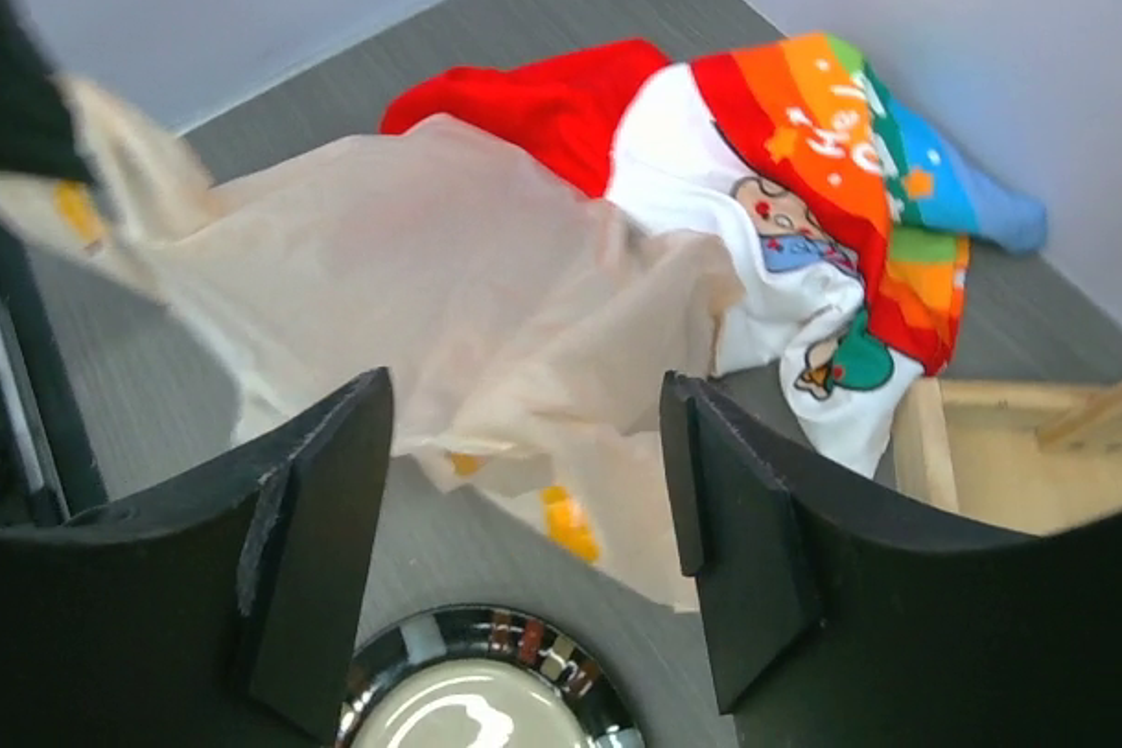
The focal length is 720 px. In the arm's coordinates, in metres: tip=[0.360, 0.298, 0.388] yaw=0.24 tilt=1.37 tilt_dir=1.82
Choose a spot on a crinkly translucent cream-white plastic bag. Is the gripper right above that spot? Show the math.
Crinkly translucent cream-white plastic bag: pixel (271, 286)
Spot straight below the gripper: (579, 599)
Offset right in the picture ≈ -0.145 m
Offset up in the picture ≈ 0.124 m
Picture right, in the arm's axes = (cos(yaw), sin(yaw)) = (cos(0.24), sin(0.24)) = (0.971, 0.238)
Picture up, in the arm's axes = (-sin(yaw), cos(yaw)) = (-0.238, 0.971)
Move = offset right × picture right + offset up × picture up = -0.145 × (0.971, 0.238) + 0.124 × (-0.238, 0.971) = (-0.170, 0.086) m
Goal = tip + move = (0.360, 0.298) + (-0.170, 0.086) = (0.190, 0.384) m
Distance to move = √((-0.170)² + 0.086²) = 0.191 m
Lined up (within 0.02 m)? 0.191 ≥ 0.02, so no
